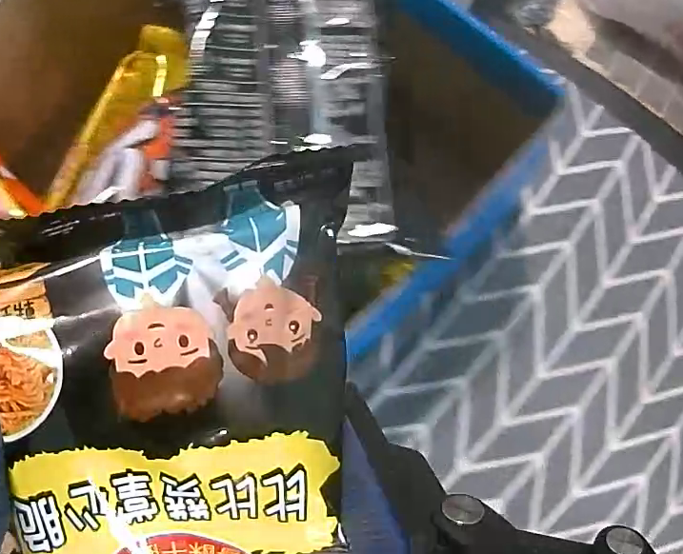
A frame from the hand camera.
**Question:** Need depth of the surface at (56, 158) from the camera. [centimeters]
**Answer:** 32.4 cm

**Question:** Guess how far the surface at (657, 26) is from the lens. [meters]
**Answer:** 0.448 m

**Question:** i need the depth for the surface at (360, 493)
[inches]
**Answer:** 3.7 in

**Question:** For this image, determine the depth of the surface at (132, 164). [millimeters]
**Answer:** 178 mm

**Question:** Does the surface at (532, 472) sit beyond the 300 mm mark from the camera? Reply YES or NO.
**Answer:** NO

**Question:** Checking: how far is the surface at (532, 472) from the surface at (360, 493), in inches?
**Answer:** 7.7 in

